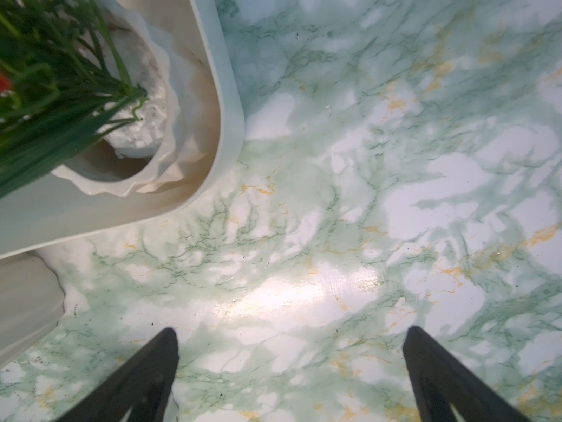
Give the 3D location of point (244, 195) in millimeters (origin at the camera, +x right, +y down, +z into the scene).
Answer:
(-31, -13, 200)

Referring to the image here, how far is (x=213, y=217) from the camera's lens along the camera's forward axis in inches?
8.11

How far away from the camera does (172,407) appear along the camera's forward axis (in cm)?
24.4

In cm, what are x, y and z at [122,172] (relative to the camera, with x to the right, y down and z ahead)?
(-8.4, -1.9, 12.6)

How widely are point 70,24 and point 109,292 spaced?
216 mm

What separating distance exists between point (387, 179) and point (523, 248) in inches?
5.15

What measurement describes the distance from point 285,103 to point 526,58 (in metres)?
0.182

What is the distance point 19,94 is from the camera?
7.0 cm

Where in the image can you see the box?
(226,91)

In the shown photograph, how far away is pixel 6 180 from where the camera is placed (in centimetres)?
7.6

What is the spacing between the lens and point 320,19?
0.171 meters

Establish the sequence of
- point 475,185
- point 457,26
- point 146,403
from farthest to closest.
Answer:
point 475,185
point 457,26
point 146,403

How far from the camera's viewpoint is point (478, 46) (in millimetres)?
169

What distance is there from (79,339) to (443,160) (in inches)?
14.56

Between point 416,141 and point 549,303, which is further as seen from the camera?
point 549,303

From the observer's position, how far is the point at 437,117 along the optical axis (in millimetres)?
180

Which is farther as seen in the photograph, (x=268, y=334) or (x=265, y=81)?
(x=268, y=334)

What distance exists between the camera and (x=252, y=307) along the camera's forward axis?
8.70 inches
